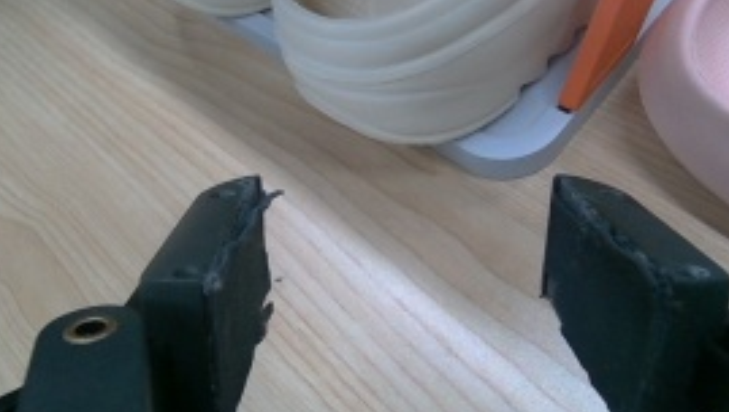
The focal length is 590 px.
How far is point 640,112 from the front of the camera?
0.674ft

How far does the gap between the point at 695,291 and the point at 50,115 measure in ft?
0.959

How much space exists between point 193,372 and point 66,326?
0.016 m

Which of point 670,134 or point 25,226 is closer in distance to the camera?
point 670,134

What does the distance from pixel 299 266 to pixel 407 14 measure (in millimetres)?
95

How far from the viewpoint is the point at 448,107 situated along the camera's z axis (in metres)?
0.184

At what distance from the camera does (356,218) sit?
21.3 cm

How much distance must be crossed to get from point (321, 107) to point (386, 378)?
3.57 inches

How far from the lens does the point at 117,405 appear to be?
58 mm

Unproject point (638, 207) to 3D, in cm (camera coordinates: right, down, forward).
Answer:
(4.2, 0.0, 9.0)

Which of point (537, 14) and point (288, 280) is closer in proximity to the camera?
point (537, 14)

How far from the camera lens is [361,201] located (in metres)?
0.215

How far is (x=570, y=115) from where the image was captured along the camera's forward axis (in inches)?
7.74

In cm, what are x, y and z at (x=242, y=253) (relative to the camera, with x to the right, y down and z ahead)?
(-1.7, 0.7, 8.3)

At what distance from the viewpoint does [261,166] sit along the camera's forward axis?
0.235 metres

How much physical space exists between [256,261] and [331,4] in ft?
0.441

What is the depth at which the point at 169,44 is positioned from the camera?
0.944 feet

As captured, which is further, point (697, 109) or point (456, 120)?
point (456, 120)

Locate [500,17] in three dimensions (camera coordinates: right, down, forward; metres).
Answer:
(0.040, -0.055, 0.171)

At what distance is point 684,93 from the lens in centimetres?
16.8

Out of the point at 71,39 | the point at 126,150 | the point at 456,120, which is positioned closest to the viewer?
the point at 456,120

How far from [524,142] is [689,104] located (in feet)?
0.163

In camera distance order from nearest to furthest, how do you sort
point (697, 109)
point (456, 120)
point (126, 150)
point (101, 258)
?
point (697, 109)
point (456, 120)
point (101, 258)
point (126, 150)
